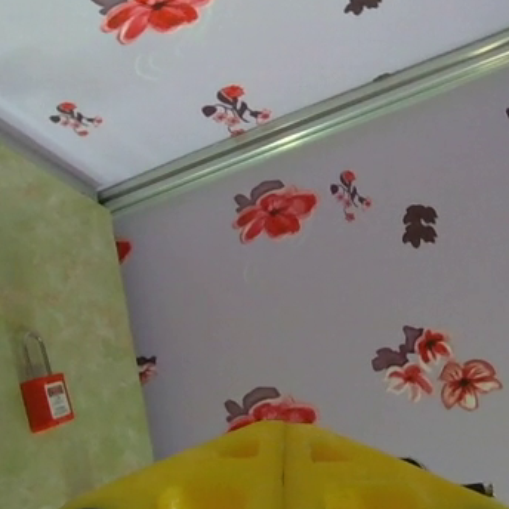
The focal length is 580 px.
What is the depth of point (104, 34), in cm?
57.2
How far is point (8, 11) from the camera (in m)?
0.51
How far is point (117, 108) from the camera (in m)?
0.68
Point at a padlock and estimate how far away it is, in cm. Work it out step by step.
Pixel: (46, 397)
Edge pixels: (21, 385), (61, 374)
Apparent size = √((61 - 21)² + (385 - 374)²) = 41 px
Real size ≈ 3.5 cm
Distance from the camera = focal length × real size / apparent size = 580 × 3.5 / 41 = 49.5 cm
